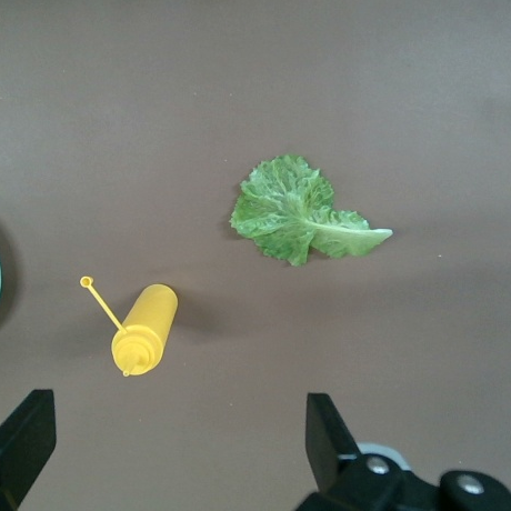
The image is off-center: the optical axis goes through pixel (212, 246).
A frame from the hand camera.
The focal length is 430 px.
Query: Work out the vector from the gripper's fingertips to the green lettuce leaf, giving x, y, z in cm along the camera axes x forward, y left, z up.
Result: (32.5, -9.3, 9.9)
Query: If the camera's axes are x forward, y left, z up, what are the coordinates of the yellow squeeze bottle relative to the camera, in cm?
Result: (38.6, 6.4, -8.1)
